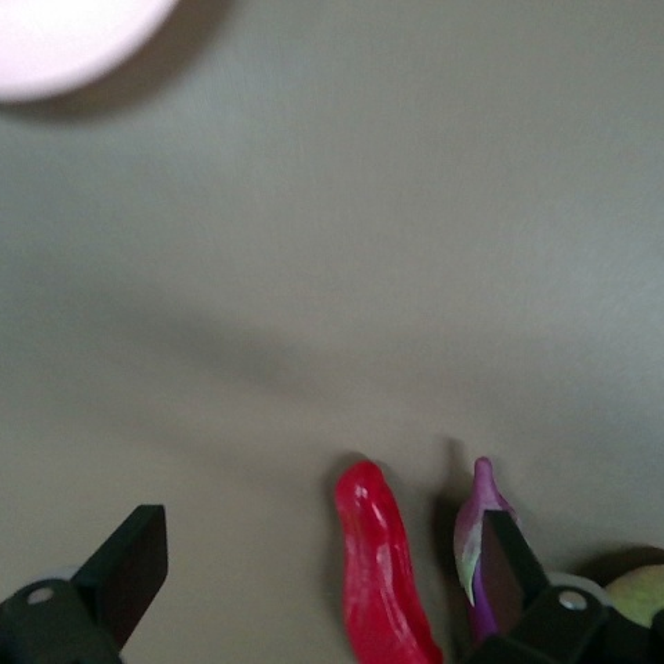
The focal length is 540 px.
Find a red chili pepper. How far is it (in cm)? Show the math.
Position in the image: (389, 630)
Edge pixels: (344, 579), (409, 560)
Span in the image = sqrt((409 - 344)^2 + (579 - 560)^2) = 68 px
Actual span: about 3.4 cm
Distance from the camera = focal length * actual span / span in the image = 540 * 3.4 / 68 = 27.0 cm
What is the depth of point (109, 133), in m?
0.25
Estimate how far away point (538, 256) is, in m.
0.26
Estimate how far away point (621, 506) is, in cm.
28.3
